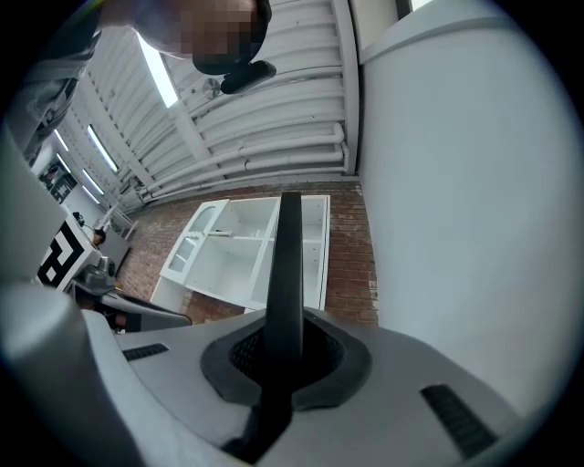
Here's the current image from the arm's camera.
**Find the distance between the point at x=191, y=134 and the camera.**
It's 129.6 centimetres away.

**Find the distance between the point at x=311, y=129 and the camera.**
It's 129.1 centimetres away.

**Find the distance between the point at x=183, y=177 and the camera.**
It's 160.6 centimetres away.

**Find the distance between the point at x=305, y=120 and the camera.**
It's 121.9 centimetres away.

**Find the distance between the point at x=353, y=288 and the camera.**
It's 75.1 centimetres away.

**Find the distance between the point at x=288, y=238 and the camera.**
It's 9.5 centimetres away.

